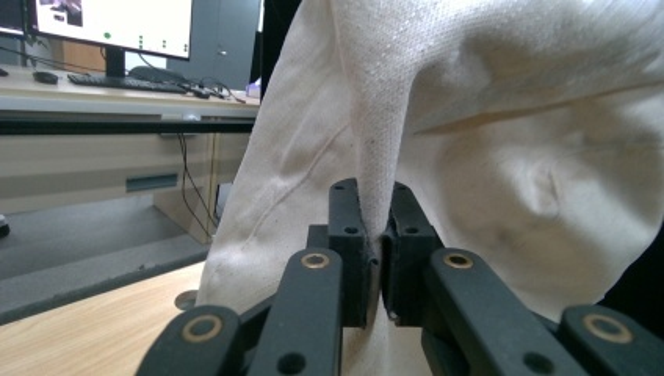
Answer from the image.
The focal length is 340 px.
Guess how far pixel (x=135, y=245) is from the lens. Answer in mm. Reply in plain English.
From the viewpoint of this photo, pixel (x=135, y=245) is 1581 millimetres away.

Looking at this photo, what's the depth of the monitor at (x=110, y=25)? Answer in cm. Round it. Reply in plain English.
The camera is separated from the monitor at (x=110, y=25) by 143 centimetres.

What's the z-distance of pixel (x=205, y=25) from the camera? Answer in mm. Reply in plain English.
The z-distance from the camera to pixel (x=205, y=25) is 4208 millimetres.

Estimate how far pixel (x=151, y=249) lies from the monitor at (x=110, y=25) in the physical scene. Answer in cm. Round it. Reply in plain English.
Pixel (x=151, y=249) lies at a distance from the monitor at (x=110, y=25) of about 99 centimetres.

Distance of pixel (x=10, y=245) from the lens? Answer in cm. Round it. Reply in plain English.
In this image, the depth of pixel (x=10, y=245) is roughly 141 centimetres.

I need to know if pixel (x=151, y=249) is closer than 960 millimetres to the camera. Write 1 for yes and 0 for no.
0

